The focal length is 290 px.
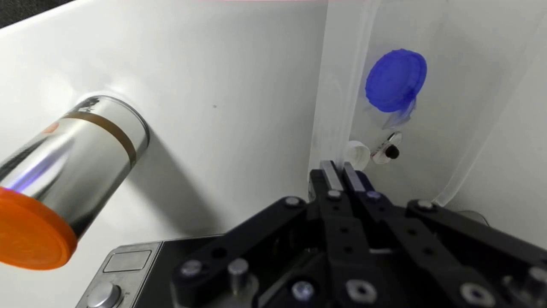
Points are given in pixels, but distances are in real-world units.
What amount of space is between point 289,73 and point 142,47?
124 mm

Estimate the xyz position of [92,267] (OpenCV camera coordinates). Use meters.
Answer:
(-0.276, 0.178, 0.457)

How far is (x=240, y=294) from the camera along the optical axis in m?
0.088

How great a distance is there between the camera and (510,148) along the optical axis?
26.1 centimetres

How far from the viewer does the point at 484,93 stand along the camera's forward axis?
9.26 inches

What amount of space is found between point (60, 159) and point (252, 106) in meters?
0.152

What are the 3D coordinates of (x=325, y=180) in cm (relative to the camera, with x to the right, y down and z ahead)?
(2.9, 1.4, 15.1)

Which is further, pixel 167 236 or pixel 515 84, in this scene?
pixel 167 236

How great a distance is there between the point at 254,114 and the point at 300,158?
0.211 feet

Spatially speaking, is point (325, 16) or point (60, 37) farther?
point (60, 37)

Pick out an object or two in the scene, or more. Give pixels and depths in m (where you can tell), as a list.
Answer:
- blue round lid [396, 80]: 0.223 m
- small white cap [358, 154]

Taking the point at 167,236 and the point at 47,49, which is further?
the point at 167,236

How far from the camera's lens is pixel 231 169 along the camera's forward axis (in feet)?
1.016

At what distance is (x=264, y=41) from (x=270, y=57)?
13mm

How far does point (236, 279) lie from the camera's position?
8.6 cm

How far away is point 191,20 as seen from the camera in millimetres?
226

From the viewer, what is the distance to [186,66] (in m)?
0.248

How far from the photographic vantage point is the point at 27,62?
26.0 cm
